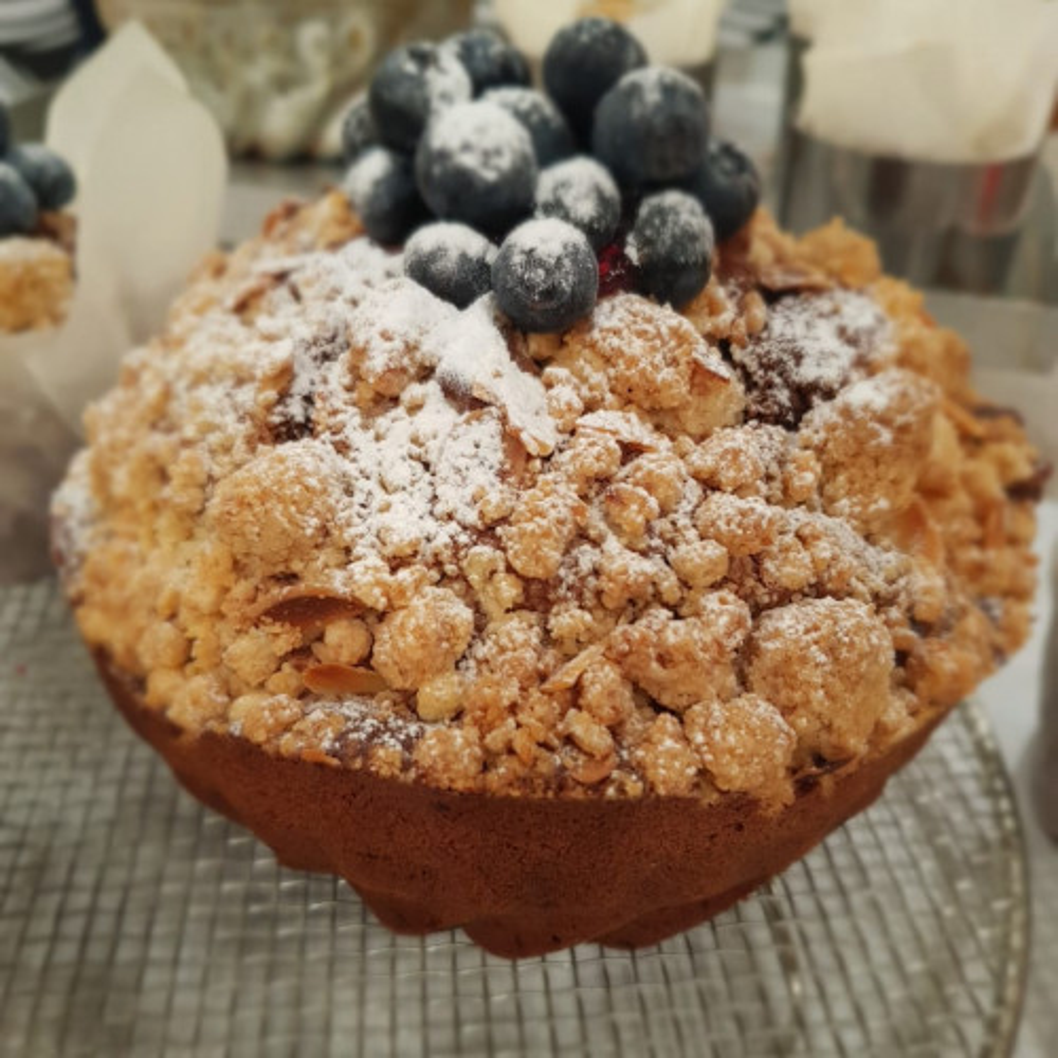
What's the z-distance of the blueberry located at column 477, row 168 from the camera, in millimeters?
260 millimeters
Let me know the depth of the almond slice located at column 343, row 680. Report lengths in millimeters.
247 millimeters
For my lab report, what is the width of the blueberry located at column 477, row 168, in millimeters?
18 millimeters
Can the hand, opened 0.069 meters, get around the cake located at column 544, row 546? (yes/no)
no
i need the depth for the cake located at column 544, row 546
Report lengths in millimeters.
245 millimeters
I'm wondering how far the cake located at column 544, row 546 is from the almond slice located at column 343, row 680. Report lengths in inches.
1.3 inches
